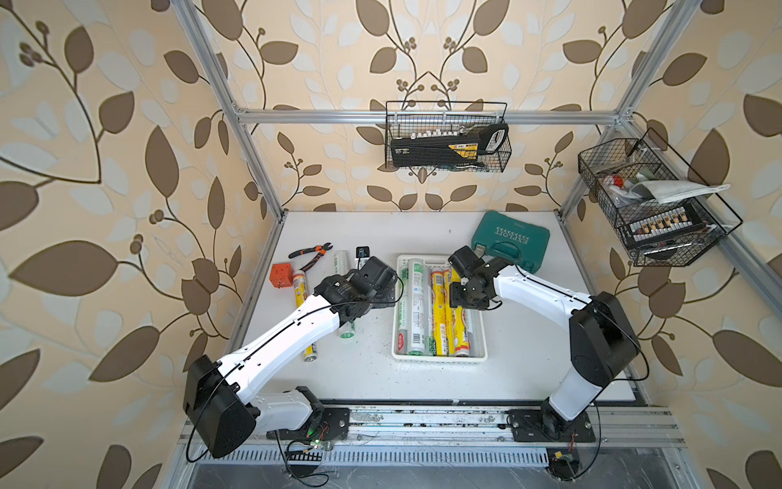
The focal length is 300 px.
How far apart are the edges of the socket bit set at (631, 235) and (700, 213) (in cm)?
12.7
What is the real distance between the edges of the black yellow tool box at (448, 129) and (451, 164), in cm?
9.5
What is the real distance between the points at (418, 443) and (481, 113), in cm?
92.9
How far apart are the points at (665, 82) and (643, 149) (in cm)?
18.0
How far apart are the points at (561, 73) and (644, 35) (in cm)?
19.8
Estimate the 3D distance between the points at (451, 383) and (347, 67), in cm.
92.6
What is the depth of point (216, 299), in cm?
88.6
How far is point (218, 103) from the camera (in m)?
0.89
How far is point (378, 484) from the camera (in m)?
0.68
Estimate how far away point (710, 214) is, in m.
0.64
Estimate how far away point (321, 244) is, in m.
1.11
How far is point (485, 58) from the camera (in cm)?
82.5
